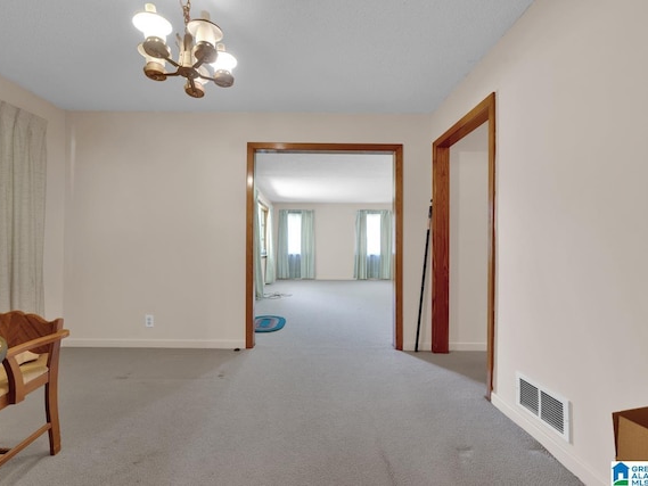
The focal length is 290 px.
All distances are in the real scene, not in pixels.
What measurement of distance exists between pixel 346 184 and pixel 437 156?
3.41m

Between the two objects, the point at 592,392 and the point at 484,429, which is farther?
the point at 484,429

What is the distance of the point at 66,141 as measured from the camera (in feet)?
8.92

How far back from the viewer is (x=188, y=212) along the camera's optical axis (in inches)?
109

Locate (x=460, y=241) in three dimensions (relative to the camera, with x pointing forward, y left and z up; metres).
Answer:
(2.82, -1.28, 0.01)

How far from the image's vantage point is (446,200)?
2747 mm

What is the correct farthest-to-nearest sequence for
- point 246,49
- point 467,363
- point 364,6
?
point 467,363, point 246,49, point 364,6

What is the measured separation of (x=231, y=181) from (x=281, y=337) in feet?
5.69

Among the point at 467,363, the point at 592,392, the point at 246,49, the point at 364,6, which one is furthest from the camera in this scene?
the point at 467,363

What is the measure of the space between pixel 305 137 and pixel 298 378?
2.14 meters

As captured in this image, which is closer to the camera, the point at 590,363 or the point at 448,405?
the point at 590,363

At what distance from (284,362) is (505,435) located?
1.58m

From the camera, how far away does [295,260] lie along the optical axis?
858 centimetres

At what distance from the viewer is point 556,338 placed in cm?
144

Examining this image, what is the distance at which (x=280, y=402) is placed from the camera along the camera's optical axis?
1.86 metres

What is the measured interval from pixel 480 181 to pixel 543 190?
138 centimetres

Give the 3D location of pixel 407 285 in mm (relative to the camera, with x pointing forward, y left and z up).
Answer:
(2836, -791, -405)

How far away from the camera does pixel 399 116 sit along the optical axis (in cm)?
284

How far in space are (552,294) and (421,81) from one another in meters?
1.75

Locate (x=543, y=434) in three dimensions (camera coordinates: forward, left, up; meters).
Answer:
(1.52, -1.10, -0.96)

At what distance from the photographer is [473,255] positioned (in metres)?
2.83

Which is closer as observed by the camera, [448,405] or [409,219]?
[448,405]

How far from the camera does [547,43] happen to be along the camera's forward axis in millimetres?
1505
